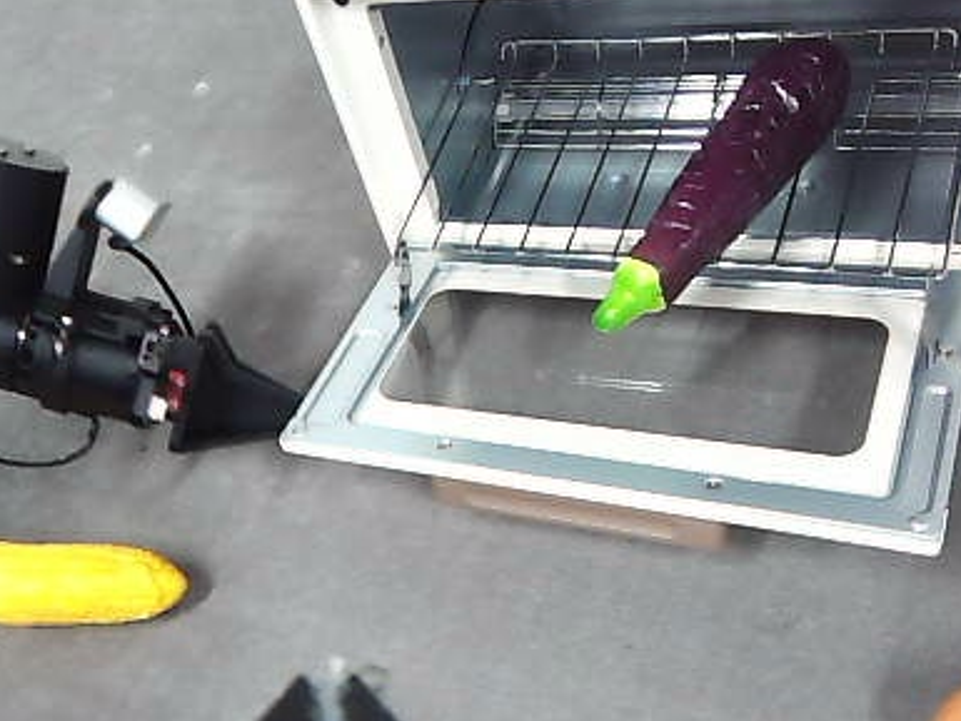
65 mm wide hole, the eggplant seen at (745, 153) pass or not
yep
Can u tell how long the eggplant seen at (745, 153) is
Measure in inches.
5.8
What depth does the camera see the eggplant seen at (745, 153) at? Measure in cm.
48.0
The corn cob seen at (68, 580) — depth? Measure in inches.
22.2
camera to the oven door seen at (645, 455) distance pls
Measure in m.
0.506
